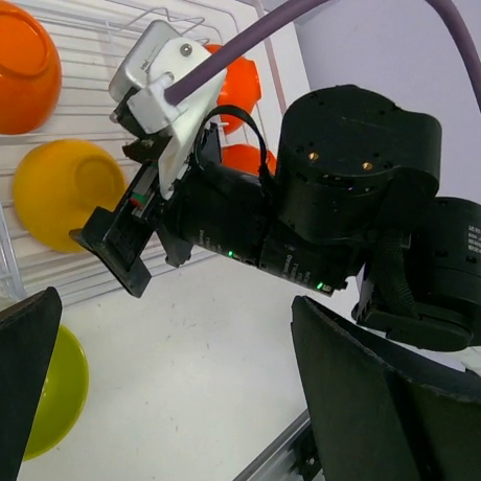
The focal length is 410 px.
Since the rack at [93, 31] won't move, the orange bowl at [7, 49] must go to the right in the image to meet it.
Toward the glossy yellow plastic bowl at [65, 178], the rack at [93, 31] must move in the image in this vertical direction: down.
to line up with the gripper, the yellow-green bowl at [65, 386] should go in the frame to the right.
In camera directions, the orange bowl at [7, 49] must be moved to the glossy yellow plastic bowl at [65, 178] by 4.1 cm to the right, 10.1 cm down and 2.2 cm forward.
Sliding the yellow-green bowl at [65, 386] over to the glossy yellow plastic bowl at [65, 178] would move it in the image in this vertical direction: up.
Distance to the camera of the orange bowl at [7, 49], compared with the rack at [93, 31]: closer.
